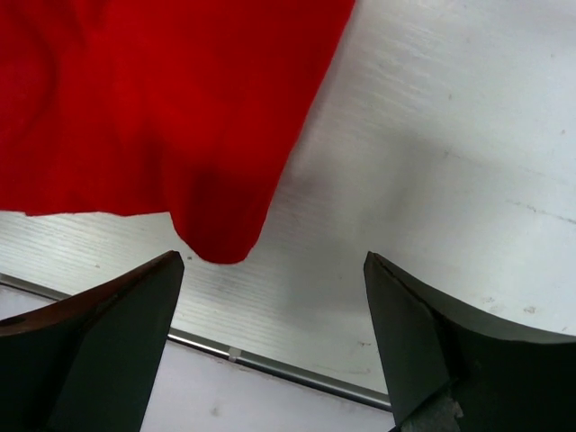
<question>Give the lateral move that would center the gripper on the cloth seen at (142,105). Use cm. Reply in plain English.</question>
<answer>The TCP must translate sideways to align with the cloth, by 4.6 cm left.</answer>
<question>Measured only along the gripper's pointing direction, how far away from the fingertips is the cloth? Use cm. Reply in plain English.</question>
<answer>To be level with the cloth, the gripper must still advance 3.0 cm.</answer>
